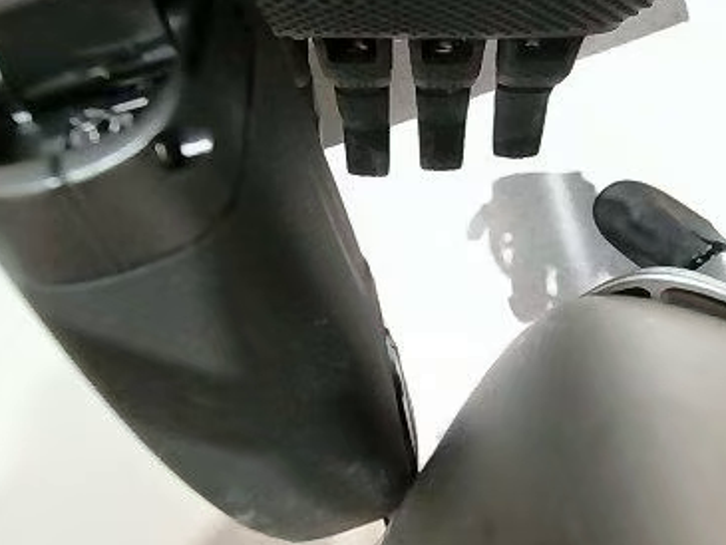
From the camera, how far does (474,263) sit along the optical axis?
63.8 cm

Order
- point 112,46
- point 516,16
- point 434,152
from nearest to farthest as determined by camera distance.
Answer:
point 112,46, point 516,16, point 434,152

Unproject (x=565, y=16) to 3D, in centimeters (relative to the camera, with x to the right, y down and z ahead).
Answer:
(2.5, -3.1, 7.2)

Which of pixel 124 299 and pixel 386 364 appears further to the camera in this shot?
pixel 386 364

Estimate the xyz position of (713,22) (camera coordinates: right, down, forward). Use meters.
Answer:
(0.334, -0.238, 0.556)

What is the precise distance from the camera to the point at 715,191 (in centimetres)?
56.0

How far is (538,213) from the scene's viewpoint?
612 millimetres

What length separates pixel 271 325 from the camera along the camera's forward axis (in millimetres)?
63

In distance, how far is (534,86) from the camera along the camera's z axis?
0.443ft

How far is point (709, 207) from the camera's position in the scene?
56.2cm

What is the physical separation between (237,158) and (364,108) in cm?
10.0

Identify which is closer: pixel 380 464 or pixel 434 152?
pixel 380 464

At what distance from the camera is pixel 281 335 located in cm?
6.4

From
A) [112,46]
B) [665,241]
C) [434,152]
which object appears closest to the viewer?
[112,46]

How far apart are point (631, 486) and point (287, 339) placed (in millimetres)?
55

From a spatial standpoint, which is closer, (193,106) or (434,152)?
(193,106)

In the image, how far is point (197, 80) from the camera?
0.051 metres

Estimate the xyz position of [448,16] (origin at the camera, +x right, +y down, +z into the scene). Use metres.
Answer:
(0.011, -0.031, 0.073)

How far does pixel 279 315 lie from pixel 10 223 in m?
0.025

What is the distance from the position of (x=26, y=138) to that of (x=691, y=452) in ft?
0.307

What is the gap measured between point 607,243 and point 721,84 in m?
0.182

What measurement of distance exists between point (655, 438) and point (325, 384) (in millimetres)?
55

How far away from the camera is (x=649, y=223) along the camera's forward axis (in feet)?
1.736
